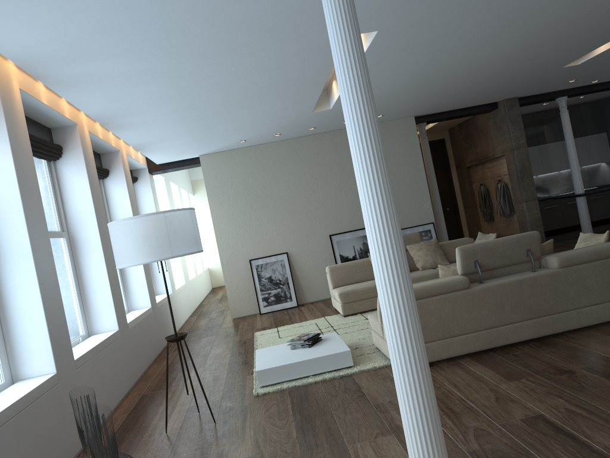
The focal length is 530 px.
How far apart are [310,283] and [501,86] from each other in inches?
184

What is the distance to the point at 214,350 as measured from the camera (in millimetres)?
7042

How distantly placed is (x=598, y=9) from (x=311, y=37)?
125 inches

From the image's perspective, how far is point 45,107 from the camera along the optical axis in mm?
5037

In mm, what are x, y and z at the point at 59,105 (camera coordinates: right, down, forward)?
(-2495, -1252, 5377)

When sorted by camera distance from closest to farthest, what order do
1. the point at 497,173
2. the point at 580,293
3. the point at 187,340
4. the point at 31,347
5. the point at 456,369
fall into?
the point at 31,347, the point at 456,369, the point at 580,293, the point at 187,340, the point at 497,173

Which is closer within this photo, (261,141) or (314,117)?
(314,117)

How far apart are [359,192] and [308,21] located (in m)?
2.20

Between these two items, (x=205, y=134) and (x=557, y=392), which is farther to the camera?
(x=205, y=134)

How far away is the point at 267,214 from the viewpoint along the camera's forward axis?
31.3 ft

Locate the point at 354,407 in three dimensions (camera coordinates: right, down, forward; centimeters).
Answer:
(37, 133, 396)

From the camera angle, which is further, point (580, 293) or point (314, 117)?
point (314, 117)

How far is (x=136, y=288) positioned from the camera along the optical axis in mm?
7697

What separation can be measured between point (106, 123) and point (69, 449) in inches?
141

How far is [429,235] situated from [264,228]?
3.03 m

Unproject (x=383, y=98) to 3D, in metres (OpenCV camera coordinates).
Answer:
(1.15, -1.91, 7.72)

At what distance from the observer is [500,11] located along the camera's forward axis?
491 centimetres

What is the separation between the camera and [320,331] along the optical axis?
22.5ft

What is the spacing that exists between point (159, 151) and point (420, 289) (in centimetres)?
533

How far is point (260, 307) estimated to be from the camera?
9364 millimetres

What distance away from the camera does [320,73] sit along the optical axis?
5774 millimetres

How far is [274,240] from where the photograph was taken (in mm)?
9560

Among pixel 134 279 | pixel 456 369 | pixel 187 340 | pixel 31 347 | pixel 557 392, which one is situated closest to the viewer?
pixel 557 392
